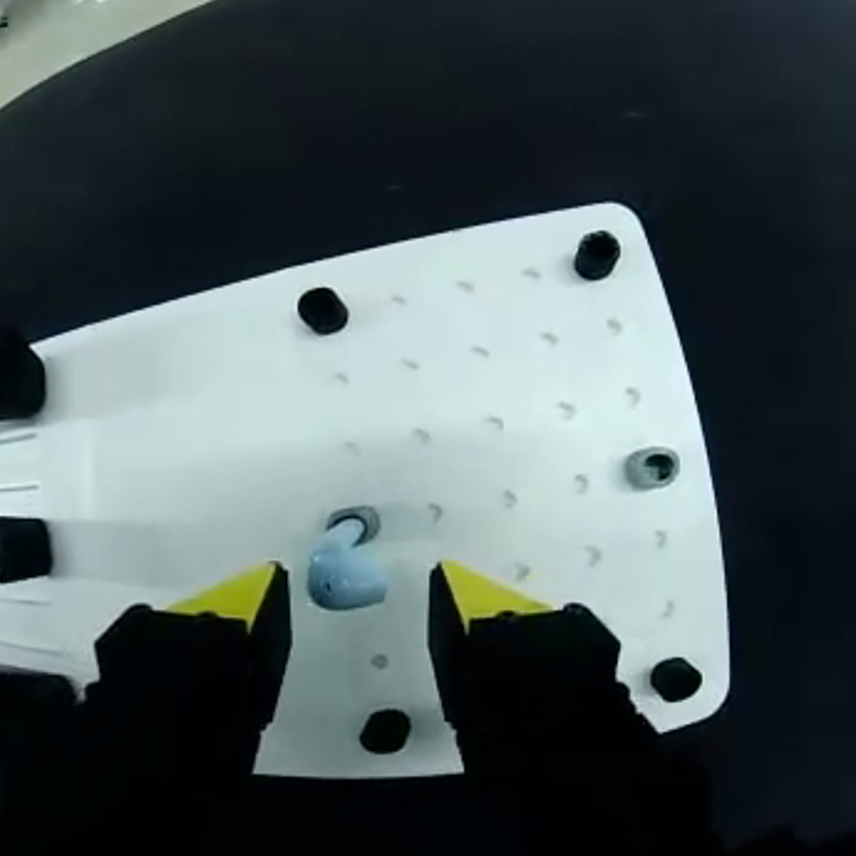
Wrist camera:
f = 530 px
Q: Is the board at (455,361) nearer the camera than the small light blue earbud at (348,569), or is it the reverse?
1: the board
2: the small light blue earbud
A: 2
